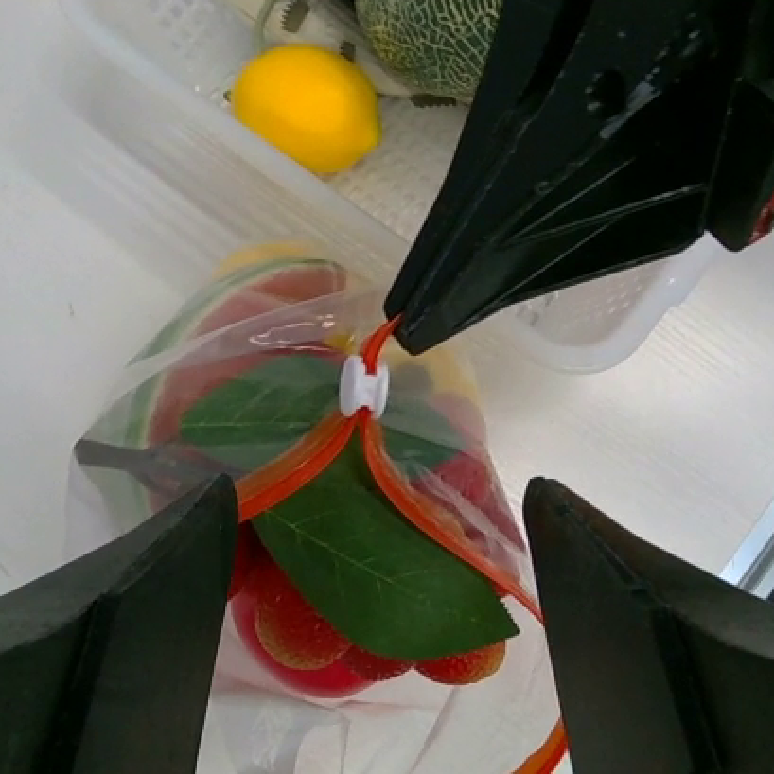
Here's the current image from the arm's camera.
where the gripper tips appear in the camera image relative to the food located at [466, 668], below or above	above
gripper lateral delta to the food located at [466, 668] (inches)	right by 0.9
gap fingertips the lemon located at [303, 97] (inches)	12.4
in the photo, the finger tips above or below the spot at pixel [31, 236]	below
